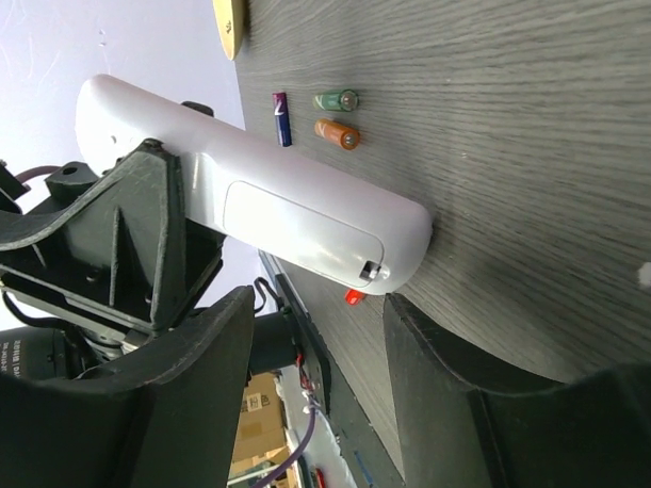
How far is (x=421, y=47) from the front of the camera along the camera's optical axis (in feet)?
0.449

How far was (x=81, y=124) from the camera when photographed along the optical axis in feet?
0.506

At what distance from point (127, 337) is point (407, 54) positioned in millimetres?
162

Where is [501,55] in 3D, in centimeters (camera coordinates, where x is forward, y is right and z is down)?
(10.4, 4.4, -4.7)

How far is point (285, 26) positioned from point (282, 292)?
305mm

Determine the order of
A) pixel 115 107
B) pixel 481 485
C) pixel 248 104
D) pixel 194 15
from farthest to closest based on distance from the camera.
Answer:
pixel 194 15
pixel 248 104
pixel 115 107
pixel 481 485

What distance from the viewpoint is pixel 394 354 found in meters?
0.122

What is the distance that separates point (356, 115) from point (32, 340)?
0.222 meters

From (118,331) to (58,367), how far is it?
0.269ft

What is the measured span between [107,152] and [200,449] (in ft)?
0.383

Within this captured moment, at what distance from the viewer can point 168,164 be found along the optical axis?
14.1 cm

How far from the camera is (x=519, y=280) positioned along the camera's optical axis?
0.377 ft

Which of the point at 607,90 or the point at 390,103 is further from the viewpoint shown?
the point at 390,103

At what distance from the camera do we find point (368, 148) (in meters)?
0.196

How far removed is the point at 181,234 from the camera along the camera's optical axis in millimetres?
165

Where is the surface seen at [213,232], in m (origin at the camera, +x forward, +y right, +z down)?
(0.202, -0.054, -0.005)

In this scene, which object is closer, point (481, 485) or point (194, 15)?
point (481, 485)

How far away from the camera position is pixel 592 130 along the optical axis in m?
0.084

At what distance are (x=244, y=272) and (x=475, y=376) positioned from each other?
697mm

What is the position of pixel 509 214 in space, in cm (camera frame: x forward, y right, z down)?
(11.3, 5.0, -0.8)

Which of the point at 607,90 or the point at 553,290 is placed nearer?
the point at 607,90

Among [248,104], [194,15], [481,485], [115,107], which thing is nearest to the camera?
[481,485]

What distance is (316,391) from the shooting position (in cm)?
41.6
